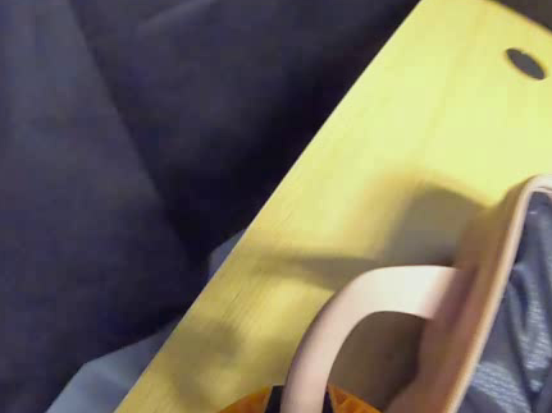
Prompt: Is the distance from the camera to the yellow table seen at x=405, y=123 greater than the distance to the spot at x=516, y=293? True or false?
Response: True.

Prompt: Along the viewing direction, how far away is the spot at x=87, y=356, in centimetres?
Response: 70.1

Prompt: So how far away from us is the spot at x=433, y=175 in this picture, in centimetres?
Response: 28.4

